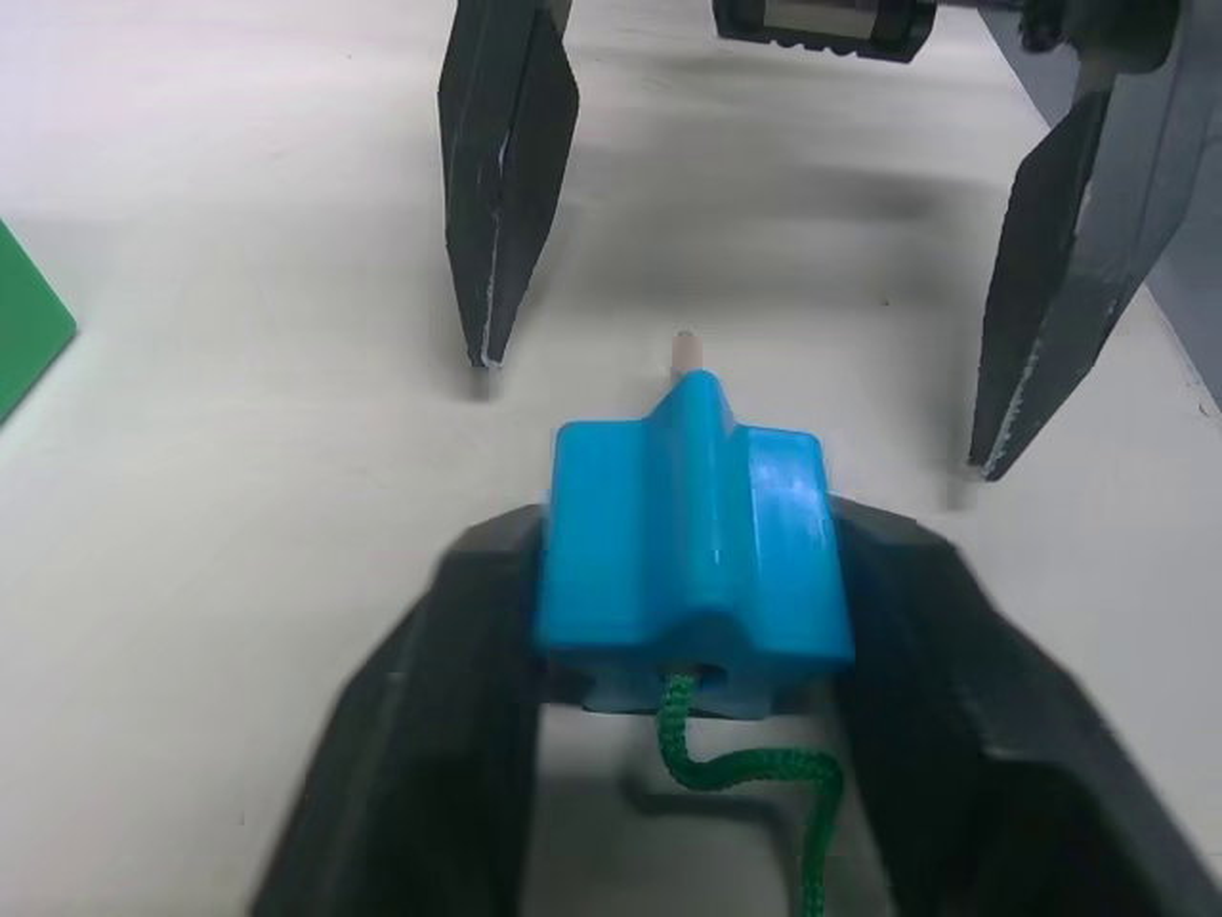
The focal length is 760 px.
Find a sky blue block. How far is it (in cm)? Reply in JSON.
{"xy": [690, 558], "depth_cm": 7.3}
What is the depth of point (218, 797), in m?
0.083
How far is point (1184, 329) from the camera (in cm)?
13.0
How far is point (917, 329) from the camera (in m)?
0.131
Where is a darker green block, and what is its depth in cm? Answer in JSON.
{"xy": [35, 323], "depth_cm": 11.4}
